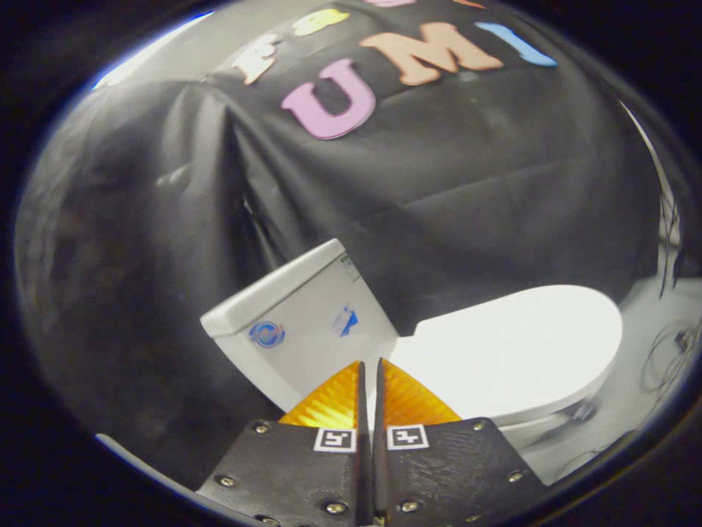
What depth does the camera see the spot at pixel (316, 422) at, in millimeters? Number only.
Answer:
76
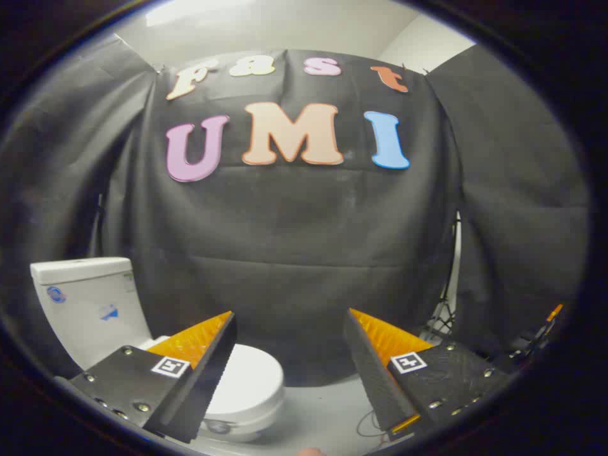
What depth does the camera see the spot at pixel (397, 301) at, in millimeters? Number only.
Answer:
655
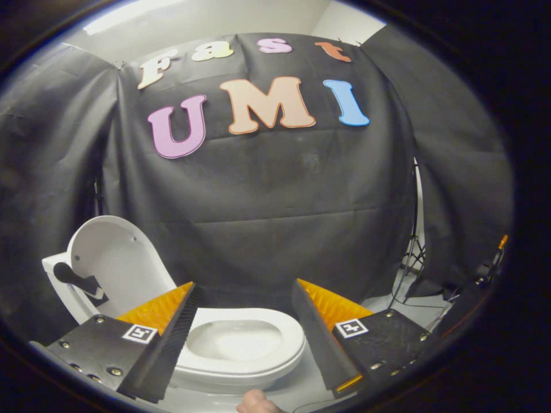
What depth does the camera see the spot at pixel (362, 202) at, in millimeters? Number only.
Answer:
674
